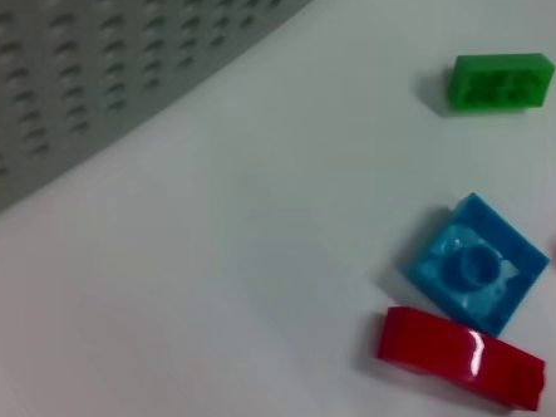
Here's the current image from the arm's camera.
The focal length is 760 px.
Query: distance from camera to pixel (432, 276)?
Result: 22.6 cm
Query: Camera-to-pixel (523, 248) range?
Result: 23.2 cm
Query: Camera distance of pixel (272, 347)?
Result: 22.1 cm
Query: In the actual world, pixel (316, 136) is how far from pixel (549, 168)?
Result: 8.2 cm
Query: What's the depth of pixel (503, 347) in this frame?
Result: 22.3 cm
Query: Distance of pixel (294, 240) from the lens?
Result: 23.0 cm
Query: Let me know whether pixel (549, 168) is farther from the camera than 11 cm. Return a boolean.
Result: true
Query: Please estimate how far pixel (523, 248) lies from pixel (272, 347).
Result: 8.2 cm
